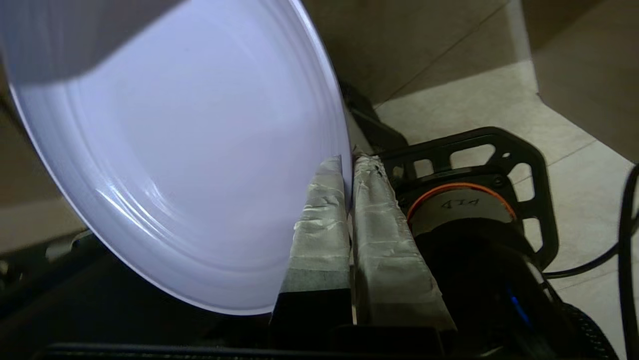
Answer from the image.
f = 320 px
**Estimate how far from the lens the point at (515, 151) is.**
~10.5 inches

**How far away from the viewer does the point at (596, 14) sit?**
~13.1 inches

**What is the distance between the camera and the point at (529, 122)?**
~24.0 inches

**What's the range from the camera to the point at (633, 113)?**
~12.3 inches

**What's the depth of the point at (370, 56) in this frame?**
~25.3 inches

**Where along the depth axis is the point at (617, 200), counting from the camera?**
~24.5 inches

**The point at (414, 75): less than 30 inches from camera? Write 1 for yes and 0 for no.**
1

